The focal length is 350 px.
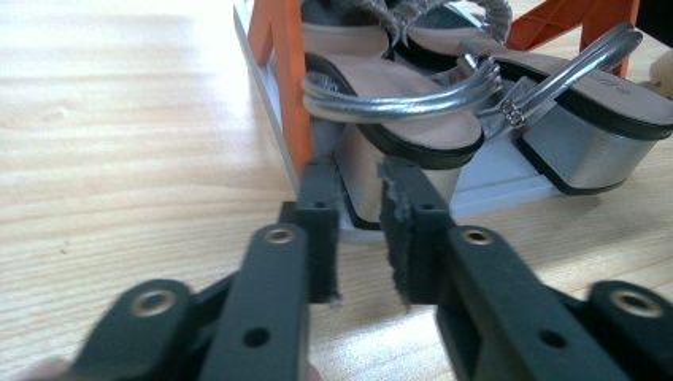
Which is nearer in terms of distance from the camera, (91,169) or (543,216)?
(91,169)

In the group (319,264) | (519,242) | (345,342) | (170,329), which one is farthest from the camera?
(519,242)

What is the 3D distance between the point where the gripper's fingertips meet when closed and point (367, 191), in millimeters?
37

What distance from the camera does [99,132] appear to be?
0.187 meters

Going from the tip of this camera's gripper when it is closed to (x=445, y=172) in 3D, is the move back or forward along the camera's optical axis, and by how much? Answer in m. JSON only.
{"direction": "forward", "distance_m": 0.019}

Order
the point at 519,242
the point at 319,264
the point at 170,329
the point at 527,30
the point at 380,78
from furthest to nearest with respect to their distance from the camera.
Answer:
the point at 527,30, the point at 519,242, the point at 380,78, the point at 319,264, the point at 170,329

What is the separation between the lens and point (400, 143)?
0.385ft

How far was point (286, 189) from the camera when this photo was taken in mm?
184

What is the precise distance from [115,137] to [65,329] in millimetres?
103

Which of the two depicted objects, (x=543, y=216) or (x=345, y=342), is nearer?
(x=345, y=342)

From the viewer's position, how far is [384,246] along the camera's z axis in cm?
17.1

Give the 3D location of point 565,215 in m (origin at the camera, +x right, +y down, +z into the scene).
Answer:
(0.139, 0.015, 0.207)

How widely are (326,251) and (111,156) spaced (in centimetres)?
15.1

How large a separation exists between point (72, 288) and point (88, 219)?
0.033m

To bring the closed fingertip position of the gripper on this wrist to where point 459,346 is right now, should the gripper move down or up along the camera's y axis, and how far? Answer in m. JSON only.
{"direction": "down", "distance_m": 0.037}

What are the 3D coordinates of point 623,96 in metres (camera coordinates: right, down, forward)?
(0.150, -0.050, 0.179)

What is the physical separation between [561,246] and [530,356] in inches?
6.87

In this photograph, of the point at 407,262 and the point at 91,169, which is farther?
the point at 91,169

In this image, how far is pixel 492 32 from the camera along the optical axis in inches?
10.99

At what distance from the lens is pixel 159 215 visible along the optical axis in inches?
6.36

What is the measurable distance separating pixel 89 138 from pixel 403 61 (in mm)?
218

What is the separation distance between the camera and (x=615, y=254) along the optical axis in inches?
7.63

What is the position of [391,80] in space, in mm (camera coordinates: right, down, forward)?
(26, -52, 163)

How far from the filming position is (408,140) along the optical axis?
119 millimetres

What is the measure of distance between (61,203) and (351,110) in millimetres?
141

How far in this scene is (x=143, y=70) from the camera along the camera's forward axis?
0.227 metres

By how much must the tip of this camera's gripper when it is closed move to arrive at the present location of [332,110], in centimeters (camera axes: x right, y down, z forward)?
(-0.6, -2.3, 1.3)
